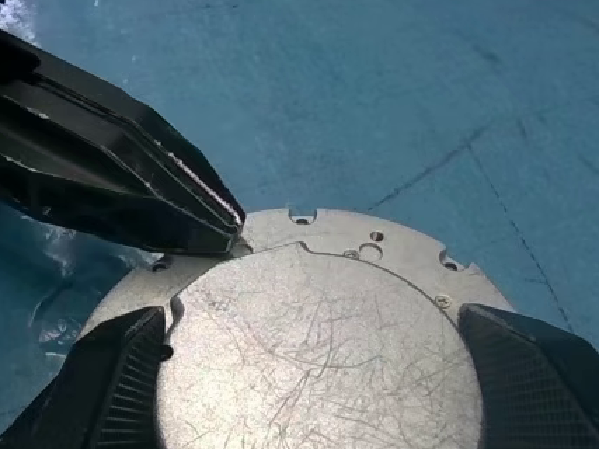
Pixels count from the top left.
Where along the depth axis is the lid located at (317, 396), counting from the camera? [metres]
0.09 m
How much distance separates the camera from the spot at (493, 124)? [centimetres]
21 cm
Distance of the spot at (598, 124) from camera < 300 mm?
yes
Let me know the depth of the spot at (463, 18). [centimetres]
25 cm
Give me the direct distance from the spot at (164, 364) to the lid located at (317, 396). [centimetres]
3 cm
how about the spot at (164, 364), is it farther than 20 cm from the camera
no
